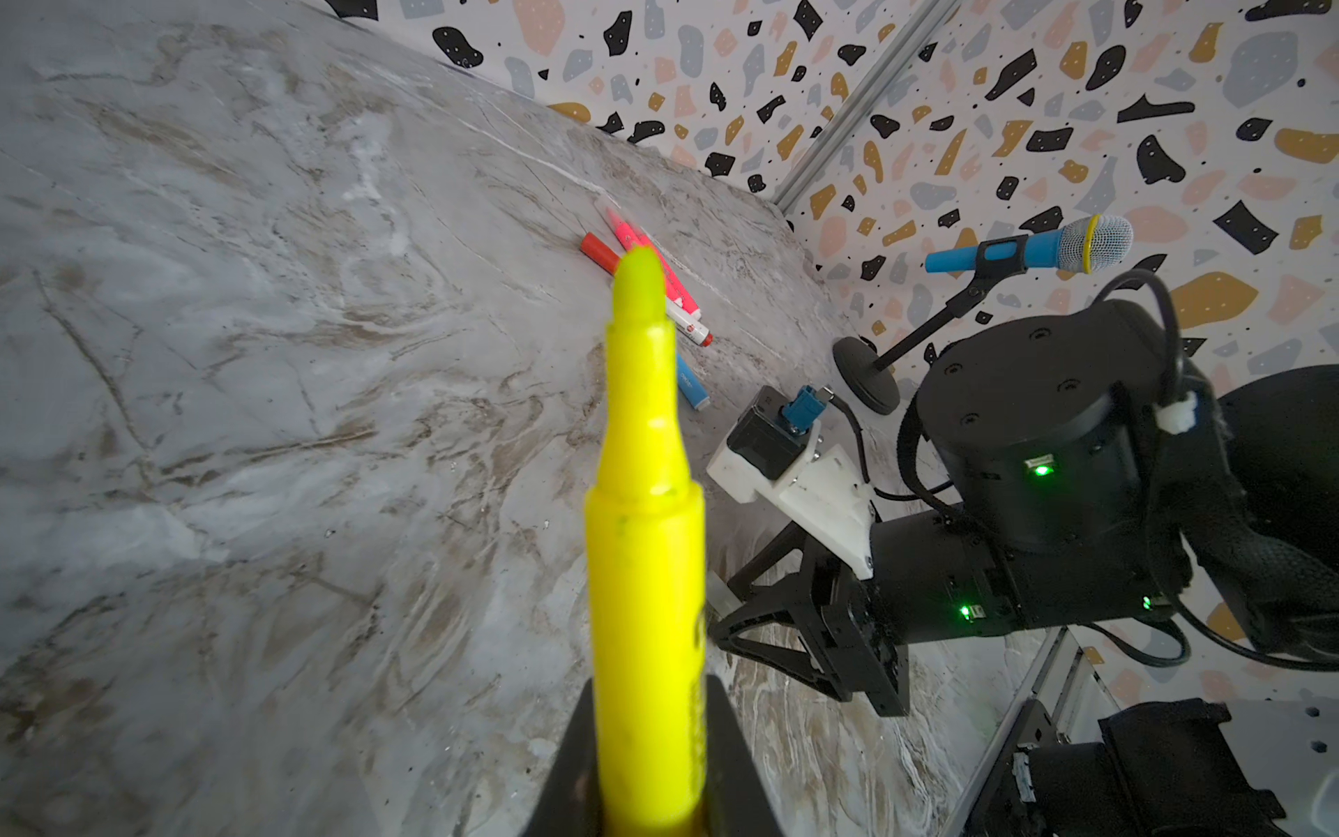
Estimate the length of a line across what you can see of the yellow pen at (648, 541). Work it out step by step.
True size ~ 1.4 cm
Endpoints: (587, 543), (704, 541)
Apparent size = sqrt((704 - 587)**2 + (543 - 541)**2) = 117 px
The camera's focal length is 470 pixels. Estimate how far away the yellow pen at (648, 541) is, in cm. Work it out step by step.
Depth = focal length * true size / apparent size = 470 * 1.4 / 117 = 5.6 cm
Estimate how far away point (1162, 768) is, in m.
0.316
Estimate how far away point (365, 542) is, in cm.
21.5
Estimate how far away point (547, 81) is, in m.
0.540
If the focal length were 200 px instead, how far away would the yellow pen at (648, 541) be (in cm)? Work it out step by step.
Depth = focal length * true size / apparent size = 200 * 1.4 / 117 = 2.4 cm
